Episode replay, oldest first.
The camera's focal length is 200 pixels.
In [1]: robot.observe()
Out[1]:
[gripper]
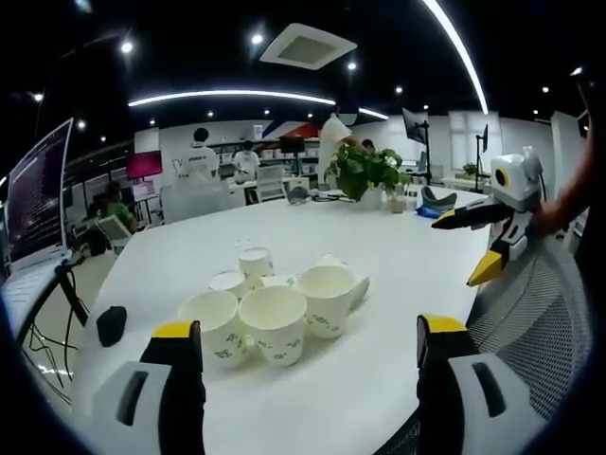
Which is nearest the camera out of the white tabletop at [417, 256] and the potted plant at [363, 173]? white tabletop
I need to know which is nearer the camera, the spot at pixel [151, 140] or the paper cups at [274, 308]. paper cups at [274, 308]
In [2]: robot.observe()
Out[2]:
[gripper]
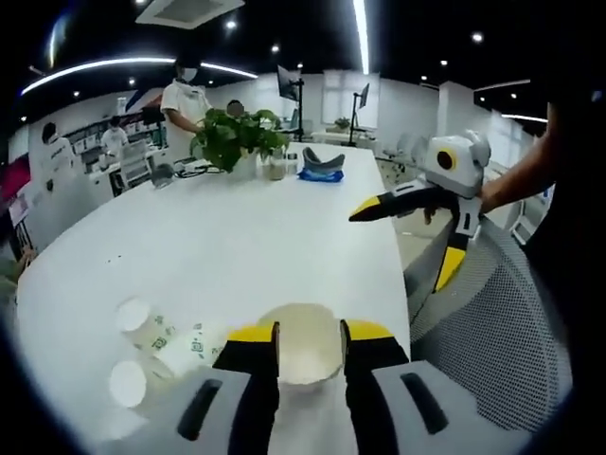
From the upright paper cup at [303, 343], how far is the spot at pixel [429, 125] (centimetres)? 588
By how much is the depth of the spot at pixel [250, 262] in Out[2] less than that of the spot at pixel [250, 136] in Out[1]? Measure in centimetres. 481
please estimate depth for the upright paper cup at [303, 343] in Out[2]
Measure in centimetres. 14
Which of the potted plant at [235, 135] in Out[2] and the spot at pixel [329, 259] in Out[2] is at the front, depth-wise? spot at pixel [329, 259] in Out[2]
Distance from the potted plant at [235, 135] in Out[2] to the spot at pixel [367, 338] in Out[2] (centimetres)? 71
